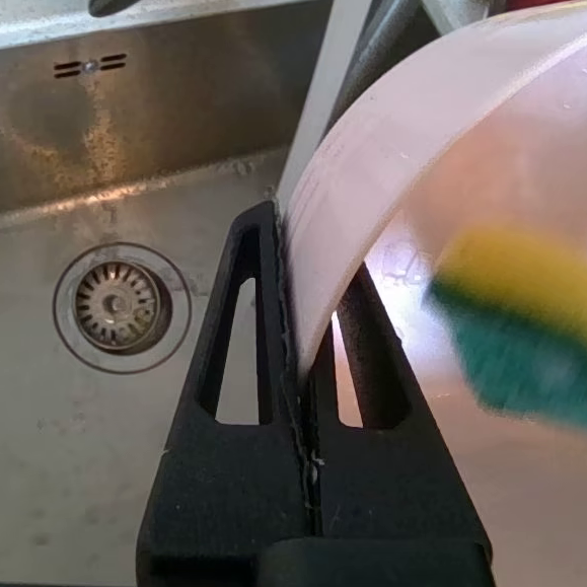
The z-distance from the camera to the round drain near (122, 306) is 58.2 cm.
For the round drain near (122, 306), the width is 11.9 cm.
